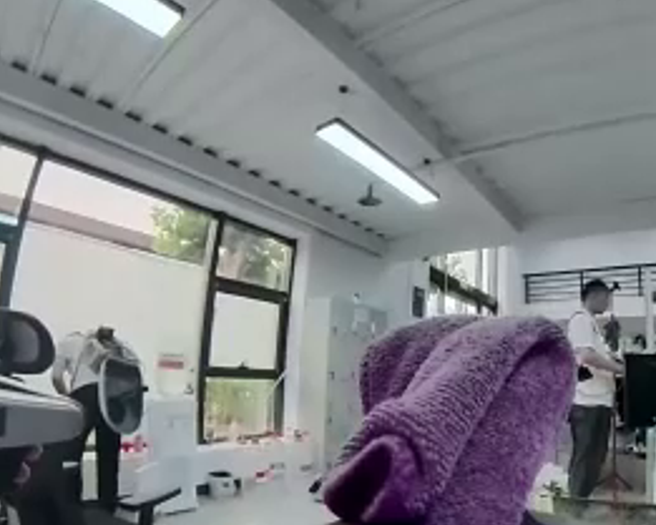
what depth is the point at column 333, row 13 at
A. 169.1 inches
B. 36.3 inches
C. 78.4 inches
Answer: C. 78.4 inches
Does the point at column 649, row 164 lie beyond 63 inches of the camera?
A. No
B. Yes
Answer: B. Yes
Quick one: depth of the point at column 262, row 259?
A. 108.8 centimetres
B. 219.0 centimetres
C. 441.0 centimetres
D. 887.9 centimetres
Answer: C. 441.0 centimetres
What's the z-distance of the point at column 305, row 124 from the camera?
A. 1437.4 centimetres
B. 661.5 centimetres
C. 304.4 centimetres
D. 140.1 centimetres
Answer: C. 304.4 centimetres
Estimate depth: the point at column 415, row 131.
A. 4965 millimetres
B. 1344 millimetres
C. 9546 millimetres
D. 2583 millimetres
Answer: D. 2583 millimetres
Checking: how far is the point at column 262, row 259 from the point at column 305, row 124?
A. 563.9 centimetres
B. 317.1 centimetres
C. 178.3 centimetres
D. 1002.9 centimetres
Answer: C. 178.3 centimetres
